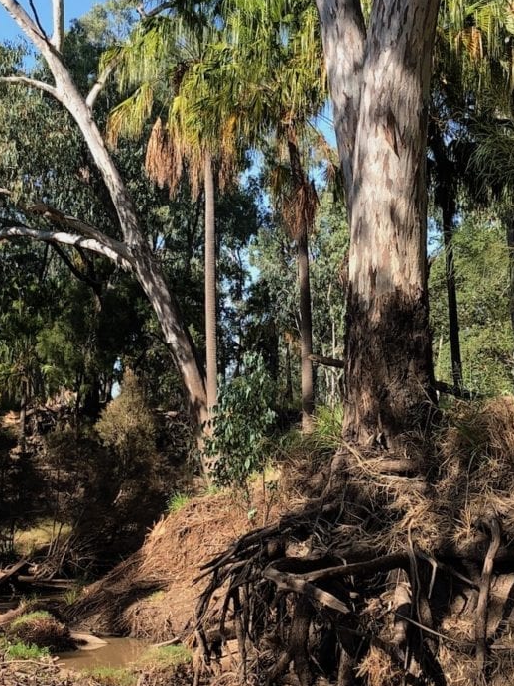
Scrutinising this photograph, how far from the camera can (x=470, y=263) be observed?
34.2 ft

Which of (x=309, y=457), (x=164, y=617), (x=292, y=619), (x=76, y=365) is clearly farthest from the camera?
(x=76, y=365)

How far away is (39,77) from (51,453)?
41.4ft

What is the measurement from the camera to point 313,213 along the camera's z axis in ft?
55.1

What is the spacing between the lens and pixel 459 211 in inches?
743

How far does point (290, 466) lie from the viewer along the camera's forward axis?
8686 millimetres

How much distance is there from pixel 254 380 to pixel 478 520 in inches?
285

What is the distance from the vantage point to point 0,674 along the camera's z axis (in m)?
9.97

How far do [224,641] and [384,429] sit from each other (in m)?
2.11

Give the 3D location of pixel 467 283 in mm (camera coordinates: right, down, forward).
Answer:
(2707, -764, 11906)

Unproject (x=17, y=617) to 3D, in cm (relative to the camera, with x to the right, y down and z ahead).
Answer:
(-325, 373, 1274)

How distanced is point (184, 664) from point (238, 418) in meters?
4.31

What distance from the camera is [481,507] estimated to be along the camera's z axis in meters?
6.80

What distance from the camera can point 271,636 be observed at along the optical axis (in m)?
6.48

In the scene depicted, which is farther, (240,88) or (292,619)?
(240,88)

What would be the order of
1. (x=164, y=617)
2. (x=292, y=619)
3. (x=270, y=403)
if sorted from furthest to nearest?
1. (x=270, y=403)
2. (x=164, y=617)
3. (x=292, y=619)

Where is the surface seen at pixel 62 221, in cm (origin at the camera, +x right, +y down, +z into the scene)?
(-417, -259, 2024)

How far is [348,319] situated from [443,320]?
506 inches

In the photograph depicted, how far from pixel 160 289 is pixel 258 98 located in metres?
4.86

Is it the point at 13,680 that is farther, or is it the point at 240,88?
the point at 240,88

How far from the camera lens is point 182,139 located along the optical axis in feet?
55.1

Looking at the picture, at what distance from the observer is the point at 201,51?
57.9 feet

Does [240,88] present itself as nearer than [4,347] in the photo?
Yes
